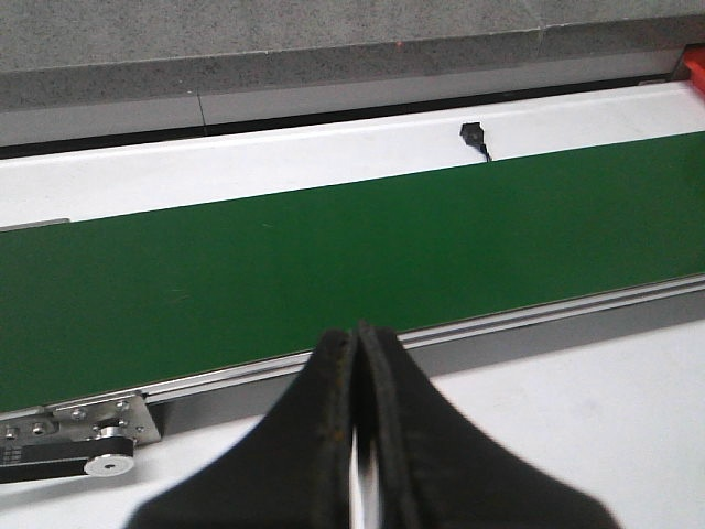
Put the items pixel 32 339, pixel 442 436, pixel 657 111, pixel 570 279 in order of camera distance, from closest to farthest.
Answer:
pixel 442 436 < pixel 32 339 < pixel 570 279 < pixel 657 111

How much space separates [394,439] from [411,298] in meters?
0.302

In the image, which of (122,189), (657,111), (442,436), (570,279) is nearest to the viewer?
(442,436)

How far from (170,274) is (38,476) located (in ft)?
0.467

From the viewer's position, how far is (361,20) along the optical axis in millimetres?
582

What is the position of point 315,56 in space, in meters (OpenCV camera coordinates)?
(-0.038, -0.186, 0.549)

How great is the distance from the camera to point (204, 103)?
57.5cm

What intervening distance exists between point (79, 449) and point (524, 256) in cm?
31.8

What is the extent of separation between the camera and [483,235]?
41.3 centimetres

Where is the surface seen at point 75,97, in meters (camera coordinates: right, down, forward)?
(-0.270, -0.138, 0.529)

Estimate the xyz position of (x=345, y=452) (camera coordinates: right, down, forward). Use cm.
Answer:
(-0.1, 2.8, 7.3)

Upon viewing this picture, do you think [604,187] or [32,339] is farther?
[604,187]

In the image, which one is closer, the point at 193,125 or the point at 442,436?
the point at 442,436

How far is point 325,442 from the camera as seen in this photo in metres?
0.071

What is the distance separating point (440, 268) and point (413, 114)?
0.298m

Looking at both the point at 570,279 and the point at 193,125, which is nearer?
the point at 570,279

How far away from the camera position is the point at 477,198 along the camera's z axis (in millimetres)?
439

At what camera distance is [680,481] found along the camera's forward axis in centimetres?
36.5

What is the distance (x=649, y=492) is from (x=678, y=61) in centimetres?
55.2

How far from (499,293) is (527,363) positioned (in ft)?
0.267

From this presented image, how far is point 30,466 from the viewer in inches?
12.55

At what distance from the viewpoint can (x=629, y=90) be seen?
26.93 inches

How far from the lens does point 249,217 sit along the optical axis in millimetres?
418
